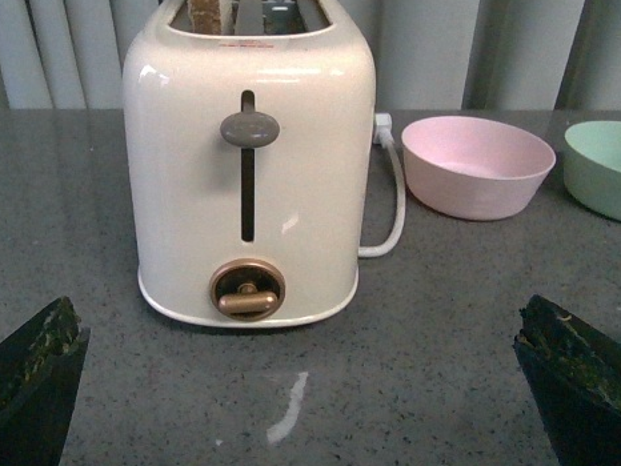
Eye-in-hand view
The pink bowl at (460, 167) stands 1.8 inches high.
